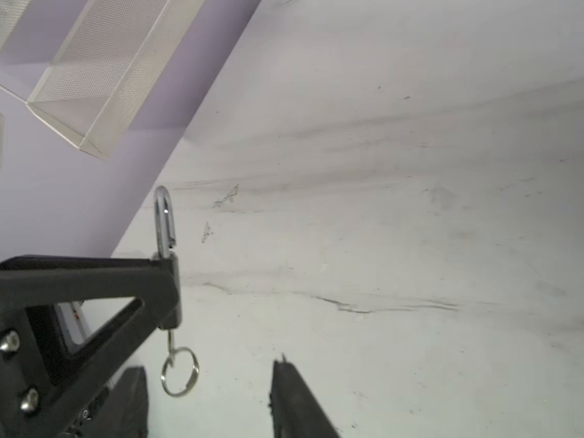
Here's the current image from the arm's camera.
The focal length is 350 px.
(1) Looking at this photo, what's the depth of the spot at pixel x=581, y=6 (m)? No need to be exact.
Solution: That's 0.36 meters.
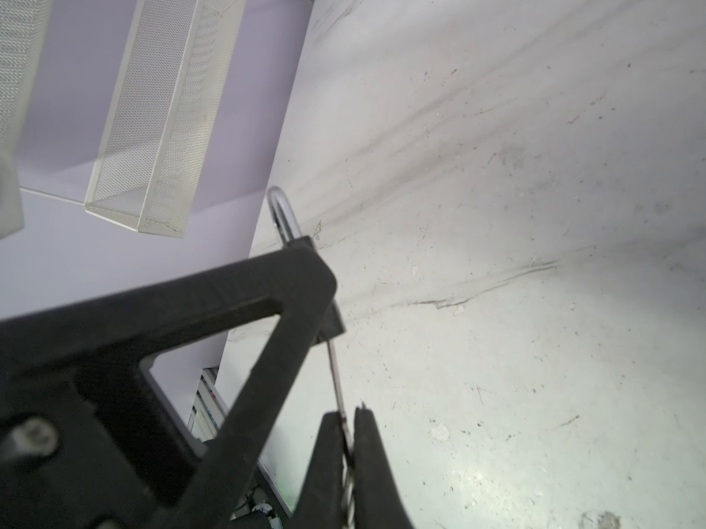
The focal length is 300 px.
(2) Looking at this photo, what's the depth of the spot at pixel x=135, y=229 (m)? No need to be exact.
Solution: That's 0.32 meters.
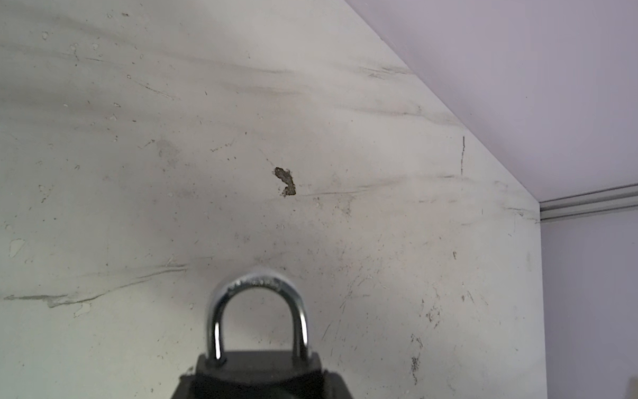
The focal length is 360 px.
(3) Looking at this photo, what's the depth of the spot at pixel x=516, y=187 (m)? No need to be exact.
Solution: That's 0.74 meters.
